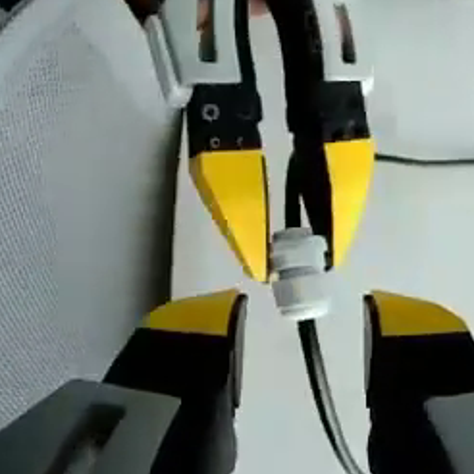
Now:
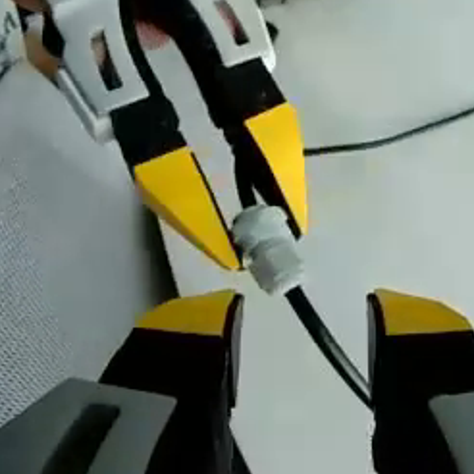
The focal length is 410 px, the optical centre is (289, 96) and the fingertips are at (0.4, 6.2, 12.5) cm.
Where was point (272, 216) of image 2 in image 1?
[314, 246]
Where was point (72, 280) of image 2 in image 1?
[73, 190]
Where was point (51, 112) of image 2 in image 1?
[112, 19]
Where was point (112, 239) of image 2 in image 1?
[127, 160]
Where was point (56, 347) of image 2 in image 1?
[35, 255]
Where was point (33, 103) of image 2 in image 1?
[98, 2]
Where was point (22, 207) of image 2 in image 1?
[50, 101]
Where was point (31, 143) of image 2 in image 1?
[82, 39]
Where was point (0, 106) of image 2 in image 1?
out of view
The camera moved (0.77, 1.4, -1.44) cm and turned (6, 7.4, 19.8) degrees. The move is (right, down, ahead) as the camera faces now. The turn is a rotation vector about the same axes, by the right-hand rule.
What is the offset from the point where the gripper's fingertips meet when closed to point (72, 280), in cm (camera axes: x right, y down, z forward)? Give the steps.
Match in image 1: (73, 190)
Lens distortion: too large to triangulate
Depth by eye ≈ 23.5 cm
Right of the camera ≈ -15.1 cm
Down from the camera ≈ 12.8 cm
From the fingertips = (right, down, depth) - fingertips = (-15.1, 12.8, 23.5) - (0.4, 6.2, 12.5) = (-15.5, 6.6, 11.0) cm
Is that point where the fingertips would close? no
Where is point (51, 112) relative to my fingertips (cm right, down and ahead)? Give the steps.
Match in image 1: (112, 19)
Lens distortion: too large to triangulate
Depth by eye ≈ 29.6 cm
Right of the camera ≈ -19.6 cm
Down from the camera ≈ 1.3 cm
From the fingertips = (right, down, depth) - fingertips = (-19.6, 1.3, 29.6) - (0.4, 6.2, 12.5) = (-20.0, -4.9, 17.1) cm
Is that point where the fingertips would close? no
